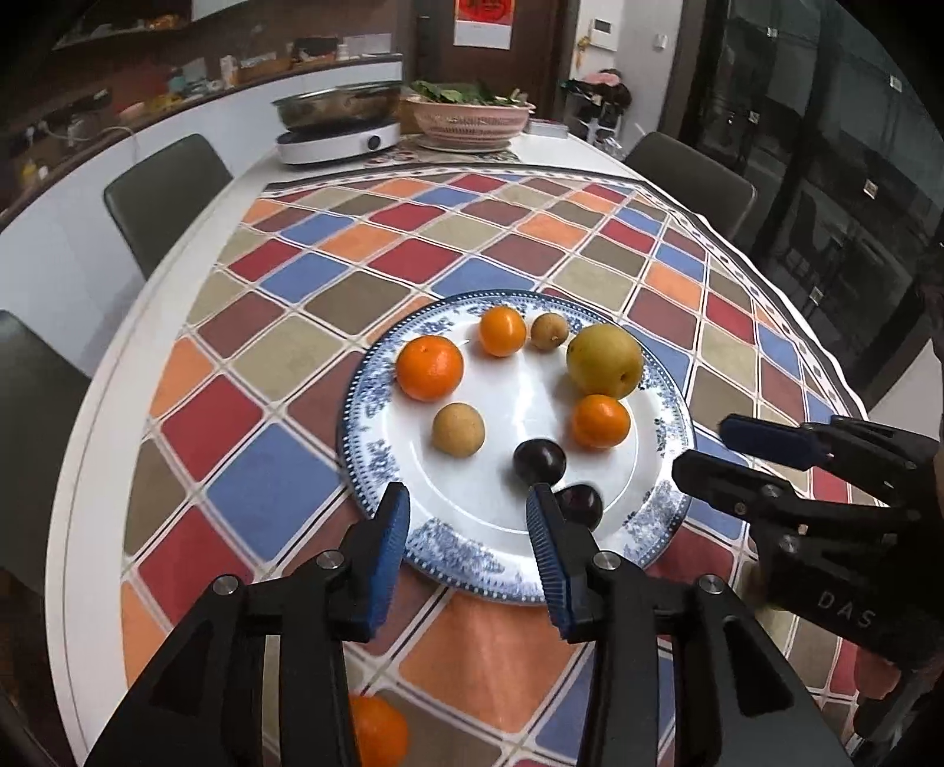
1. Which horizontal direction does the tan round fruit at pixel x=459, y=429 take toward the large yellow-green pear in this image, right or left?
Right
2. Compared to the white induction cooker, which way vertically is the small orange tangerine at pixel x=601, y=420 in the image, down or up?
Down
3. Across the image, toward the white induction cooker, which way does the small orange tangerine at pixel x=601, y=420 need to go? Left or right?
Left
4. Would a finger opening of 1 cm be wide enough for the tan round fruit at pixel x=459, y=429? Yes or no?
No
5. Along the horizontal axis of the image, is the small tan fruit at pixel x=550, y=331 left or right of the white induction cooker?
Right
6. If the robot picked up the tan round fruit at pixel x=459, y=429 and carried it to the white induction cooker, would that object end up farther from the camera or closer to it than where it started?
Farther
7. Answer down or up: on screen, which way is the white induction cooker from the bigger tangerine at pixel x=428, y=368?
Up
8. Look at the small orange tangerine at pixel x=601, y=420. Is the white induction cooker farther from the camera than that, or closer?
Farther
